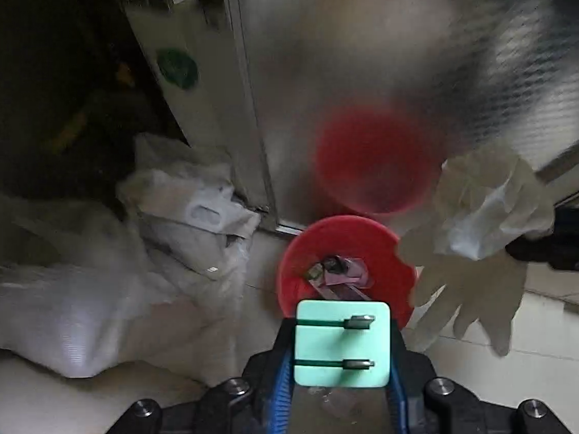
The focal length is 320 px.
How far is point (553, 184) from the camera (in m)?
0.283
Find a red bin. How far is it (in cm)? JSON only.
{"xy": [302, 254], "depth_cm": 55.7}
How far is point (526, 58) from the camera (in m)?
0.158
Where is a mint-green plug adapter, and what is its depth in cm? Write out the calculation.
Pixel: (343, 344)
Opposite edges: (294, 343), (390, 345)
Size in the image = √((390 - 294)² + (345 - 343)²) = 96 px
Actual size ≈ 2.9 cm
Distance = focal length × actual size / size in the image = 320 × 2.9 / 96 = 9.7 cm
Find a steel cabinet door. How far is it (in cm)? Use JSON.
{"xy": [384, 54], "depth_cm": 20.0}
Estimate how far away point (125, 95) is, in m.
0.274
